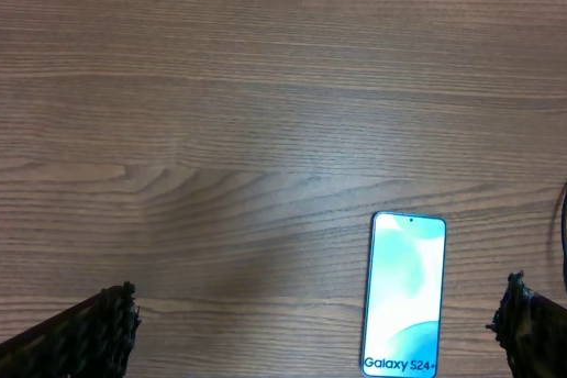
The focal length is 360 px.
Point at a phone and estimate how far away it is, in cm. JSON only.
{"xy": [407, 260], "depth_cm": 35.0}
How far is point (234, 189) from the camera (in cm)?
34.6
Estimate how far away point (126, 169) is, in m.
0.337
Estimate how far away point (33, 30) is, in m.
0.339
